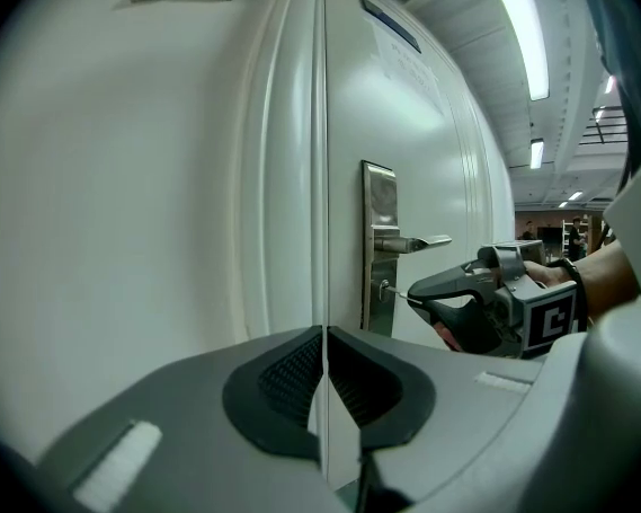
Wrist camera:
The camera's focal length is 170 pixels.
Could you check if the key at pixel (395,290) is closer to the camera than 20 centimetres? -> no
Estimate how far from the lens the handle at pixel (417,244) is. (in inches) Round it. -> That's 8 inches.
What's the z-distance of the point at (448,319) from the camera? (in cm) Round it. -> 15 centimetres from the camera.
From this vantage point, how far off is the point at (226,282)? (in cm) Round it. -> Roughly 15 centimetres from the viewpoint.
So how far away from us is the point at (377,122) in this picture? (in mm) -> Estimated at 232 millimetres.
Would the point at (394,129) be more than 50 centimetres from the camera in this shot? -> no
